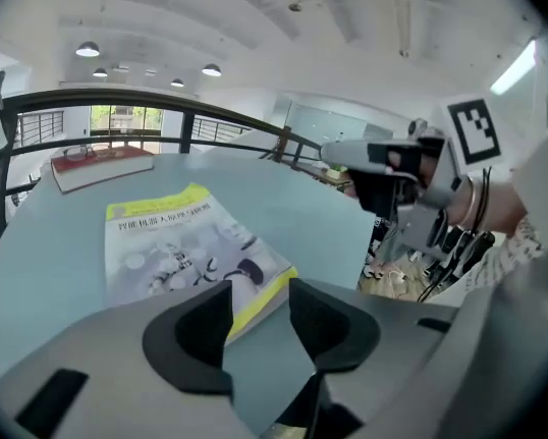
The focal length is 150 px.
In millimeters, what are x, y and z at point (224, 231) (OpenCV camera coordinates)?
(-74, 19, 224)

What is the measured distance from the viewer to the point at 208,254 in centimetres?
18.1

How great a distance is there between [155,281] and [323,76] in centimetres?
436.9

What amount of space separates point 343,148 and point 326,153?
0.069 feet

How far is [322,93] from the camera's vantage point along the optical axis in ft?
9.268

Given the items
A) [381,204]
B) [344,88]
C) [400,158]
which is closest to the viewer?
[400,158]

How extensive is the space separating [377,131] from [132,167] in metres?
5.672

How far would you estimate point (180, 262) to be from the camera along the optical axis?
15.6 centimetres

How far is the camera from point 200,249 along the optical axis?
184 millimetres

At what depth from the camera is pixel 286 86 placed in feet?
10.375

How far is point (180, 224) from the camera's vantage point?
0.204 m

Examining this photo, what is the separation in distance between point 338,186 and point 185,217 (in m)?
1.429

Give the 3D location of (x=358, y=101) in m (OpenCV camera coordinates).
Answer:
(1.822, -2.438, 2.508)

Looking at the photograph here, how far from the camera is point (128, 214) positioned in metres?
0.179

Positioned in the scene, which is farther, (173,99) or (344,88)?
(344,88)

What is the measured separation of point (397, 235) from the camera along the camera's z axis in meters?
1.154

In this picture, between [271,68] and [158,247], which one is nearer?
[158,247]
